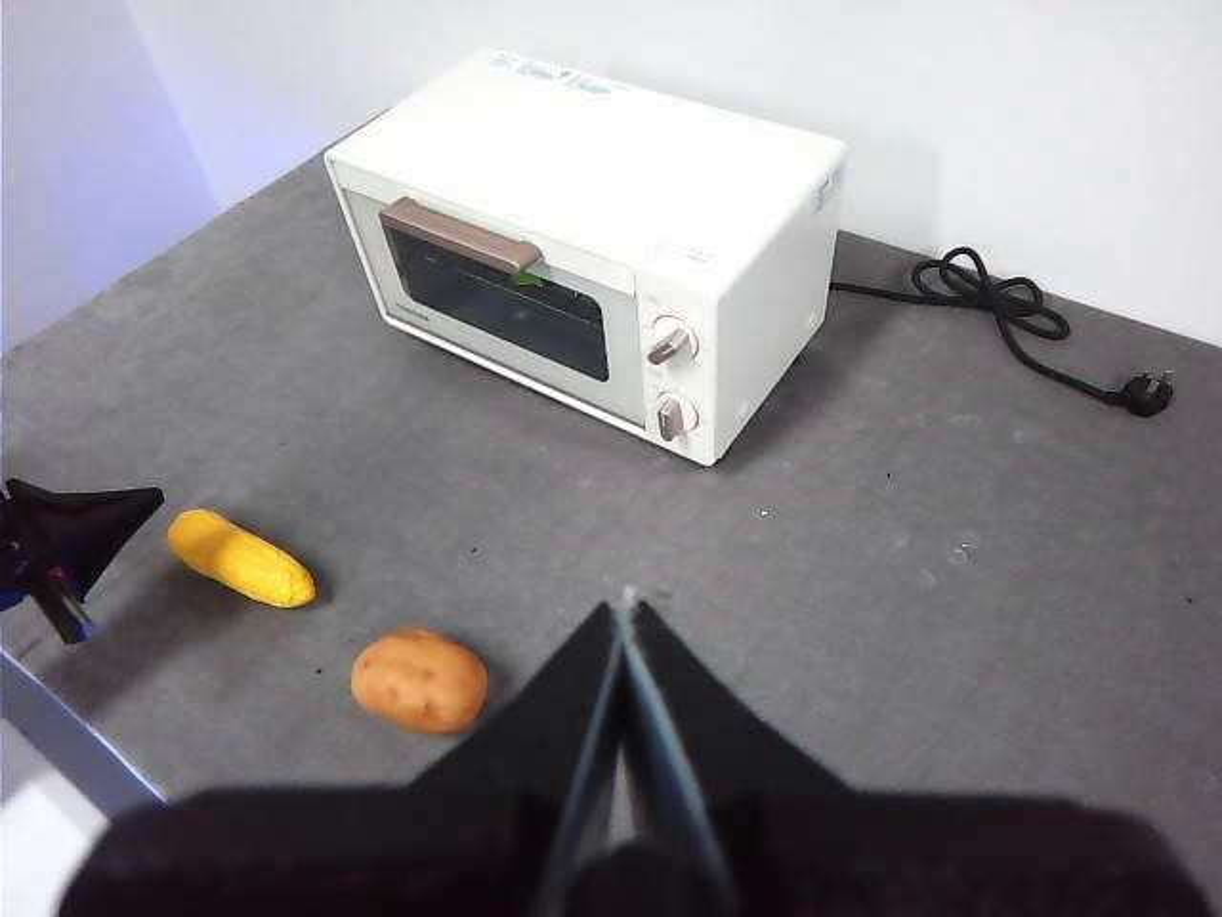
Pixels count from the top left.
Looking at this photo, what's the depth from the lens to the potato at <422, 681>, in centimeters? 54.7 cm
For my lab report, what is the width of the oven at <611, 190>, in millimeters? 264 mm
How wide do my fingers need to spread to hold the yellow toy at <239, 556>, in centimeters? 4.2 cm
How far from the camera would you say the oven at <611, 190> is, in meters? 0.628 m
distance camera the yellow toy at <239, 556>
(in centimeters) 63.6 cm
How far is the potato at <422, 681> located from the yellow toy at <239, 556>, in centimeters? 19.2 cm
